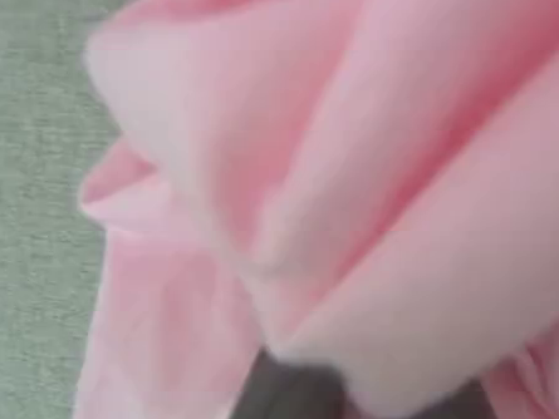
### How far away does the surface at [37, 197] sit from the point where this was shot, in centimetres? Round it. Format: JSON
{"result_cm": 17}

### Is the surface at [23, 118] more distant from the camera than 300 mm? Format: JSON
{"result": false}

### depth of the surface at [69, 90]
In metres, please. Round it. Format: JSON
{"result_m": 0.16}

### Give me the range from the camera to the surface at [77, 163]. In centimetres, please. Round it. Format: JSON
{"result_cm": 16}

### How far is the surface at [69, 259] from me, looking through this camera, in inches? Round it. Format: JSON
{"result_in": 7}

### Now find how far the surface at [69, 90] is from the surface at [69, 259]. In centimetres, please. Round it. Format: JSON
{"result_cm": 4}

